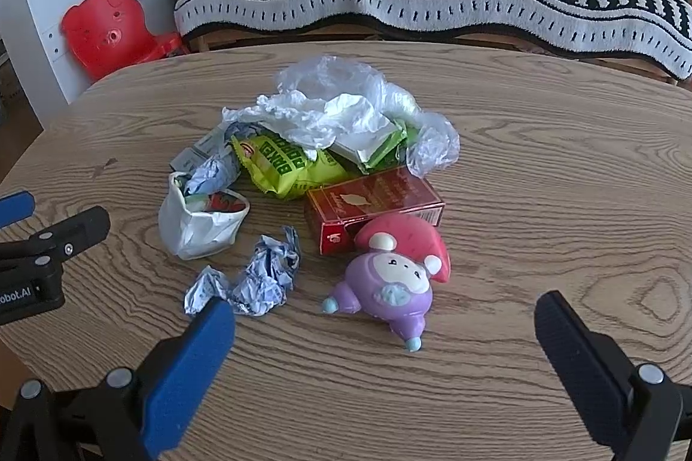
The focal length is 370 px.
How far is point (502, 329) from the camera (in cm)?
22.0
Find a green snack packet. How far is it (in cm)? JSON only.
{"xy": [279, 168], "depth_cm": 26.0}
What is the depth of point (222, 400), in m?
0.19
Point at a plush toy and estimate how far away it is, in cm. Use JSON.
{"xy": [384, 284], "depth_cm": 20.6}
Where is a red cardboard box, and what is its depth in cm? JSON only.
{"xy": [341, 208], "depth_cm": 24.9}
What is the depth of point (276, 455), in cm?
16.9
